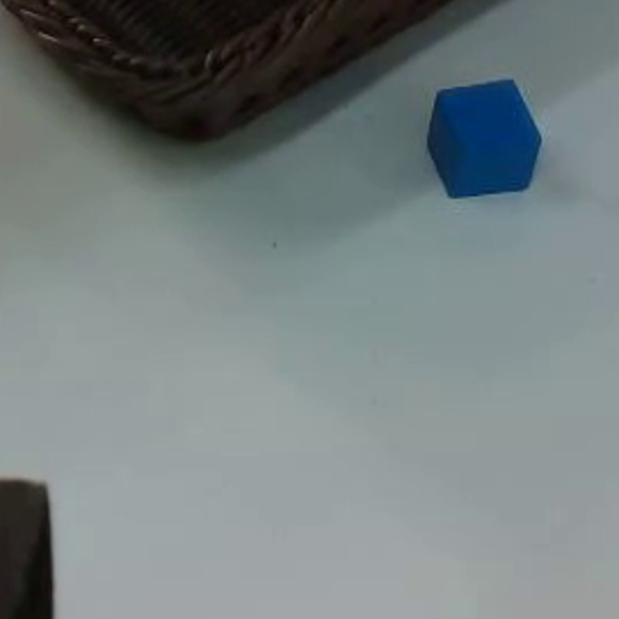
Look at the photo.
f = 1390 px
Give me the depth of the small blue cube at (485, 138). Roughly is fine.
49 centimeters
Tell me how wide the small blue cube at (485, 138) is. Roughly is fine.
4 centimeters
